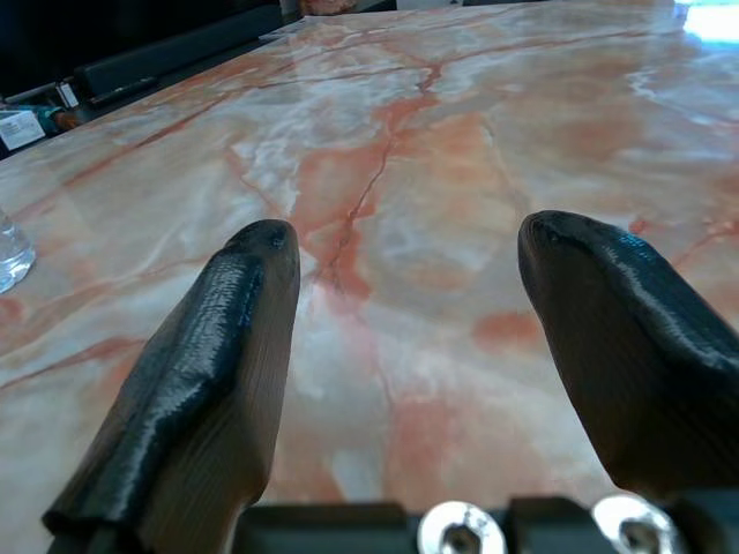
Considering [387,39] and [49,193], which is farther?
[387,39]

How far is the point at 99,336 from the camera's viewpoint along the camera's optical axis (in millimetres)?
216

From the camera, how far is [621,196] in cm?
23.6

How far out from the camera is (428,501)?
0.132 meters

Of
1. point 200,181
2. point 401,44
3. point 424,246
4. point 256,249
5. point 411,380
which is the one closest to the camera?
point 256,249

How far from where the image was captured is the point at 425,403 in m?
0.158

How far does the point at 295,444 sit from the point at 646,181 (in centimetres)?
21.7

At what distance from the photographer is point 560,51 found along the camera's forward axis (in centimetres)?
44.4

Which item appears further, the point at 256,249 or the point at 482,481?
the point at 482,481

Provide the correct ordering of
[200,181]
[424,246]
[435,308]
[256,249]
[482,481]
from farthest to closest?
[200,181] > [424,246] > [435,308] > [482,481] > [256,249]

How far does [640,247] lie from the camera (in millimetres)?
72

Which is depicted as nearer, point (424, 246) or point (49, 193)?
point (424, 246)

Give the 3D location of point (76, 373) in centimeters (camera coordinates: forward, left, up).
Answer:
(19.9, 12.2, -4.3)

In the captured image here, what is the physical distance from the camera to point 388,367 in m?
0.172

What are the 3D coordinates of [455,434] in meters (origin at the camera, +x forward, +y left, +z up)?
(0.147, -0.028, -0.051)

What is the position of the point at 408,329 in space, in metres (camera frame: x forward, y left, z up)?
(0.186, -0.017, -0.023)

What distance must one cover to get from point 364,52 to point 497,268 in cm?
44.1

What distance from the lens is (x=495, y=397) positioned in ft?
0.508

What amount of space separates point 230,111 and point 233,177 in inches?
6.52

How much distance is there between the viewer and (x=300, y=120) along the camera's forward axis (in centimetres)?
40.3

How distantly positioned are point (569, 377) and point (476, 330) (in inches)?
3.70

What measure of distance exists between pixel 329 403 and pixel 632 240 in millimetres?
117

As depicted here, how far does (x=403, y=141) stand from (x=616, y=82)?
0.577ft
